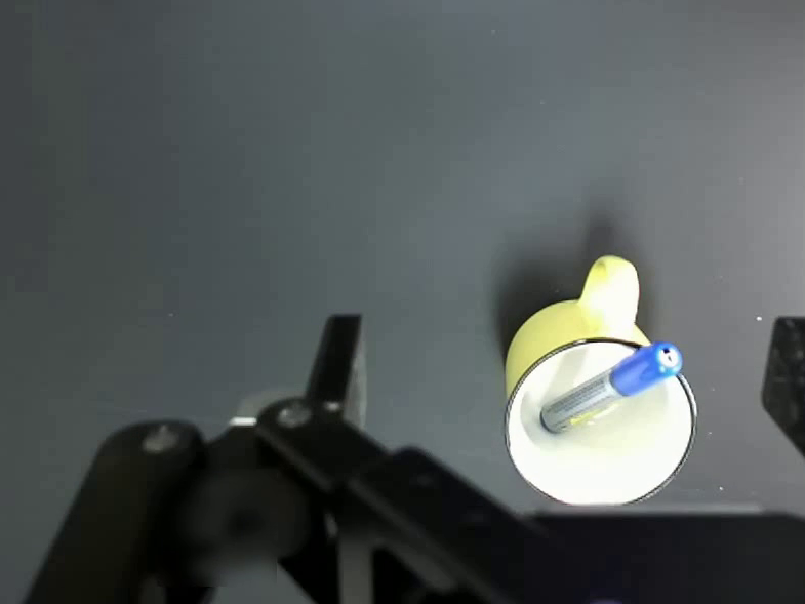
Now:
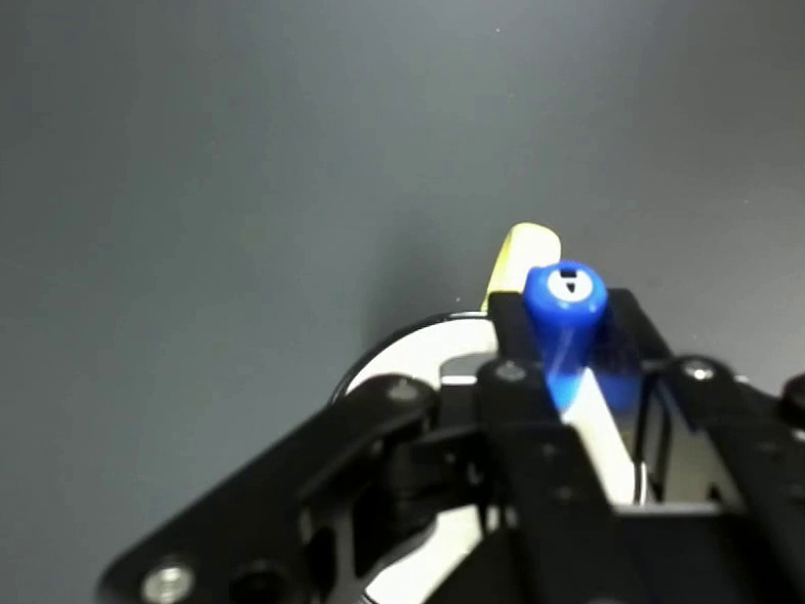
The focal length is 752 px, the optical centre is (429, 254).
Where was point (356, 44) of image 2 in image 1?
[449, 137]
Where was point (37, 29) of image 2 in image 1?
[227, 183]
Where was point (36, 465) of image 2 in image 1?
hidden
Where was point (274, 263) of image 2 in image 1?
[434, 295]
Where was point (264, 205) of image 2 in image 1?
[416, 261]
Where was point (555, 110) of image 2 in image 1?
[599, 147]
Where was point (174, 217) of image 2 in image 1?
[360, 283]
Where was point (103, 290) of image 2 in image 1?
hidden
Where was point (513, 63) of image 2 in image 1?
[562, 121]
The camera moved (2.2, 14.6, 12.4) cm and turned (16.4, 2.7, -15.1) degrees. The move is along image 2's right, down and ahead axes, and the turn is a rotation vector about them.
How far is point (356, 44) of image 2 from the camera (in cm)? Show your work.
Same point in image 1: (449, 137)
Lens distortion: small
Corrected for the turn = (449, 137) rotated by (-16.4, -2.7, 15.1) degrees = (415, 356)
Shift in y = 356 - 44 = 312 px
Pixels from centre = 356 - 254 = 102 px
Depth = (focal length * move down - pixels from centre * move ahead) / shift = (752 * 14.6 - 102 * 12.4) / 312 = (10979.2 - 1264.8) / 312 = 9714.4 / 312 = 31.1 cm
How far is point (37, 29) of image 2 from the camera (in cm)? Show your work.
Same point in image 1: (227, 183)
Lens distortion: small
Corrected for the turn = (227, 183) rotated by (-16.4, -2.7, 15.1) degrees = (185, 342)
Shift in y = 342 - 29 = 313 px
Pixels from centre = 342 - 254 = 88 px
Depth = (focal length * move down - pixels from centre * move ahead) / shift = (752 * 14.6 - 88 * 12.4) / 313 = (10979.2 - 1091.2) / 313 = 9888 / 313 = 31.6 cm
